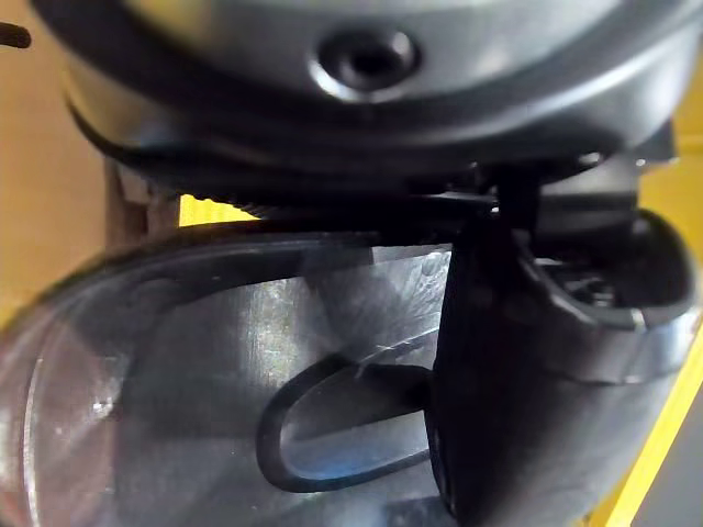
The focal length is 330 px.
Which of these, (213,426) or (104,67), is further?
(213,426)

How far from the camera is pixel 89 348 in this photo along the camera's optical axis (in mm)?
81

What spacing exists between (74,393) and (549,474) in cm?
10.8

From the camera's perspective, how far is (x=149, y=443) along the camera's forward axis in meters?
0.09

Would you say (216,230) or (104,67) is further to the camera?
(216,230)

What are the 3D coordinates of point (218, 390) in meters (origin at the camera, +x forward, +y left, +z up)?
(0.093, 0.042, -0.031)

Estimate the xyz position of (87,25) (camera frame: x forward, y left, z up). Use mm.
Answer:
(39, 34, 32)

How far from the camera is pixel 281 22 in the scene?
36 millimetres

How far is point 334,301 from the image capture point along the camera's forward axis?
3.69 inches

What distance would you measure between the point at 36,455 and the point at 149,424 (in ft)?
0.09

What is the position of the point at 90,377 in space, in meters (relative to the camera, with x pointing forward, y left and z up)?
(0.084, 0.071, -0.025)

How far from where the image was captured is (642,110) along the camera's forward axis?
0.04 metres

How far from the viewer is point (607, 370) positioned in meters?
0.04

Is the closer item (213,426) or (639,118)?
(639,118)

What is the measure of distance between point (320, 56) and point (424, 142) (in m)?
0.02

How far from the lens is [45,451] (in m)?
0.08

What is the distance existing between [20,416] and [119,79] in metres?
0.09

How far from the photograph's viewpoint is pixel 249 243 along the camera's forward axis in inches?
3.12

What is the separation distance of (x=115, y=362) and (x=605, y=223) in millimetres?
110

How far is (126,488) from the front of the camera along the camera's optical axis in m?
0.10
